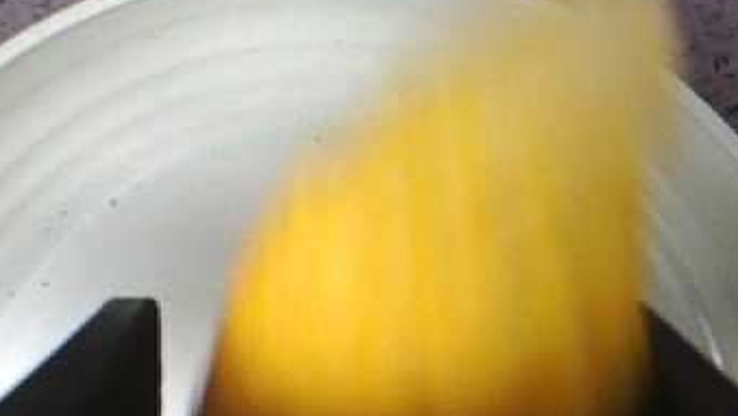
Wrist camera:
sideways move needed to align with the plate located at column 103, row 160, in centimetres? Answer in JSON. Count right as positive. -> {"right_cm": -5.1}
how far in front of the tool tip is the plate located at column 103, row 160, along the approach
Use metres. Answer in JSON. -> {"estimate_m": 0.084}
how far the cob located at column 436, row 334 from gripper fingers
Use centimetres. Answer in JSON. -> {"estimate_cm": 2.2}
